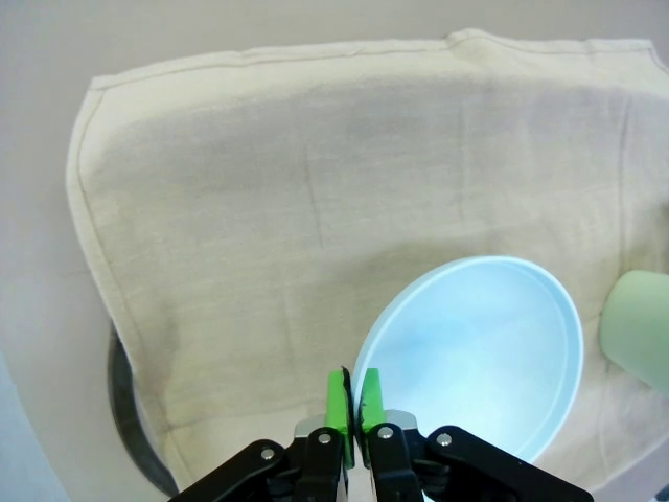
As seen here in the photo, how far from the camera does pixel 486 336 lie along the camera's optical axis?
0.160m

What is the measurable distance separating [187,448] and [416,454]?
144 mm

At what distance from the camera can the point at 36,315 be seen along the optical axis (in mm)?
157

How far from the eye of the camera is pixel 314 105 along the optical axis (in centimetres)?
16.5

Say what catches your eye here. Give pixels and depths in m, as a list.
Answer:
- mat (273, 188): 0.169 m
- pale blue bowl (481, 357): 0.163 m

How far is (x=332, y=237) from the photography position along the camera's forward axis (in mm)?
180

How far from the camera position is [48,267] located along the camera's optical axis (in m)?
0.156

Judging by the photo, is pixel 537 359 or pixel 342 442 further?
pixel 537 359

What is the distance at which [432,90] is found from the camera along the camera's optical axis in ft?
0.579

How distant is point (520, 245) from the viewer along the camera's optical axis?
204mm

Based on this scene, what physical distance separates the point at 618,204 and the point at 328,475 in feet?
0.861

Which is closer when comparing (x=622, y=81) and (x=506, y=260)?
(x=506, y=260)

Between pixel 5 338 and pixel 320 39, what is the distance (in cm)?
23.5

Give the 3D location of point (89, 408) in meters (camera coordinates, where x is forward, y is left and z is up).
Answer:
(0.170, 0.132, -0.082)

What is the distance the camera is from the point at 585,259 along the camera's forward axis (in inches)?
8.47

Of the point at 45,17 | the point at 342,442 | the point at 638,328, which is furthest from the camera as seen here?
the point at 638,328

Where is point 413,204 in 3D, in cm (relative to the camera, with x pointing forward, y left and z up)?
(18.6, -4.3, 2.8)

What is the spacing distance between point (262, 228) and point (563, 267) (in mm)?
188
